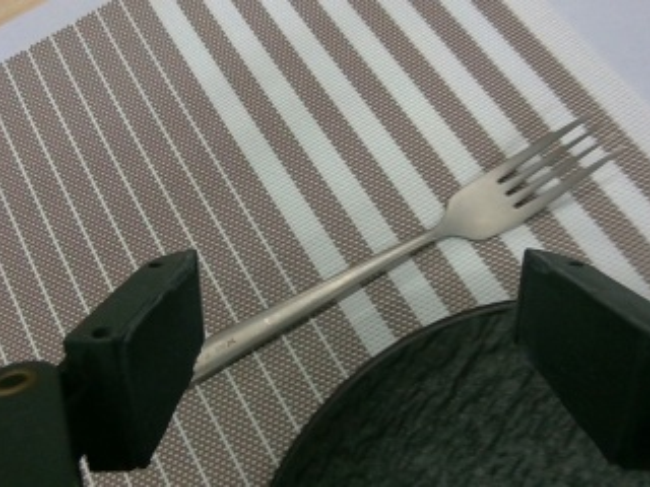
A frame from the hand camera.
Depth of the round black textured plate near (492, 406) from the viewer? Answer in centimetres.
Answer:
14.5 cm
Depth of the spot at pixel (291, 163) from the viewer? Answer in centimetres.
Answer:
18.9 cm
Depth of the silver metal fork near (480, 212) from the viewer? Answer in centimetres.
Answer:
17.6 cm
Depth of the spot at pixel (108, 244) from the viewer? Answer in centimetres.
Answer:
18.7 cm
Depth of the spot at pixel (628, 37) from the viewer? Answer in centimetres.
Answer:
19.2 cm
